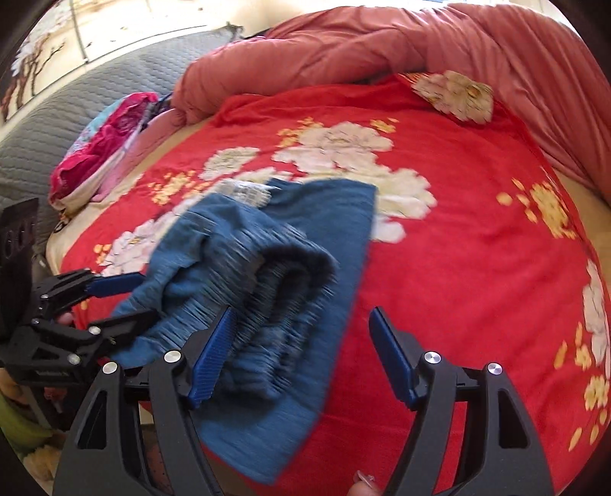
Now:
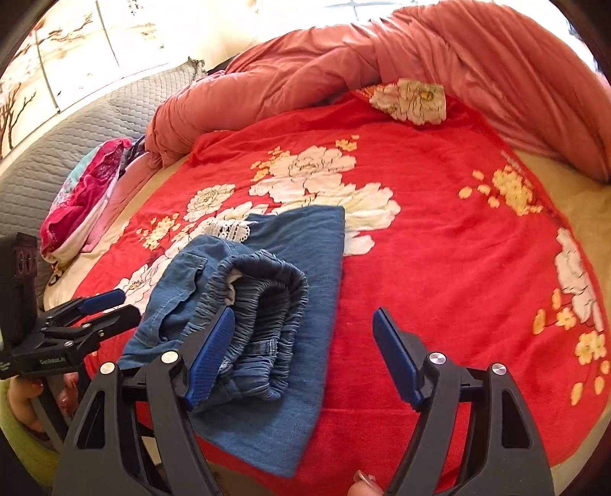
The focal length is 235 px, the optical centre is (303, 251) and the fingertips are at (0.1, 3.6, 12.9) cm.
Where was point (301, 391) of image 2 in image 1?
[301, 392]
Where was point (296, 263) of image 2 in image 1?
[319, 242]
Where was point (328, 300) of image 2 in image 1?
[346, 289]
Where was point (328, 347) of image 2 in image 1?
[339, 345]
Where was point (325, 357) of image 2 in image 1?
[334, 356]
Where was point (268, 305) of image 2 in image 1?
[282, 287]
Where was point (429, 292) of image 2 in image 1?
[458, 300]
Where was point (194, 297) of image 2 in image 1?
[199, 268]
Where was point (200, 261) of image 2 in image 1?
[208, 225]
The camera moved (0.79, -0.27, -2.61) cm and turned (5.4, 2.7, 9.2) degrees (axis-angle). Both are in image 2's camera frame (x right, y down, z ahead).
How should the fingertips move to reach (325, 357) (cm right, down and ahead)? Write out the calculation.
In image 1: (334, 356)
Lens distortion: too large to triangulate
Depth ≈ 14.5 cm
Right of the camera ≈ 1.5 cm
Down from the camera ≈ 7.1 cm
From the fingertips = (right, down, depth) − fingertips = (1.5, 7.1, 14.5) − (0.1, 3.6, 12.9) = (1.4, 3.5, 1.6) cm
Between the fingers? no
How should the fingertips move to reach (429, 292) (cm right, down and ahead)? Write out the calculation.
In image 1: (458, 300)
Lens distortion: too large to triangulate
Depth ≈ 16.1 cm
Right of the camera ≈ 9.8 cm
Down from the camera ≈ 3.2 cm
From the fingertips = (right, down, depth) − fingertips = (9.8, 3.2, 16.1) − (0.1, 3.6, 12.9) = (9.7, -0.4, 3.2) cm
Between the fingers? no
